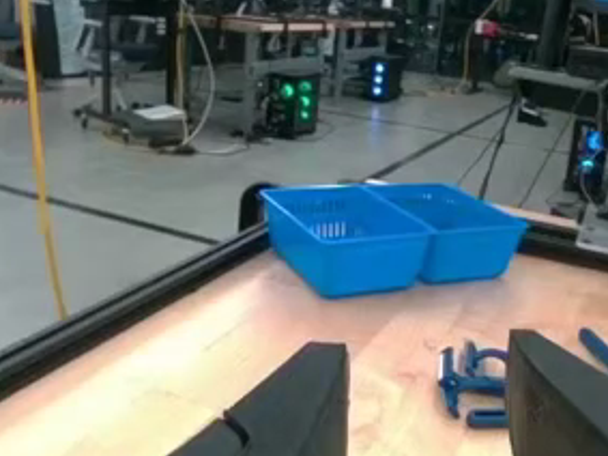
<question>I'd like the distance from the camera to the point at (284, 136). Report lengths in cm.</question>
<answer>It's roughly 468.0 centimeters from the lens.</answer>
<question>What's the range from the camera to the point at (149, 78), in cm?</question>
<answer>About 521.1 centimeters from the camera.</answer>
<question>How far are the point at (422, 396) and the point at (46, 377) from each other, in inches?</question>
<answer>Somewhere around 9.5 inches.</answer>
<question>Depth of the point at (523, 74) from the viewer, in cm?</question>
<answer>It's 106.1 centimeters away.</answer>
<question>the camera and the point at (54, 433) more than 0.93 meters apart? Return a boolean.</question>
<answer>false</answer>
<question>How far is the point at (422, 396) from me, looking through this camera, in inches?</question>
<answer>Around 18.0 inches.</answer>
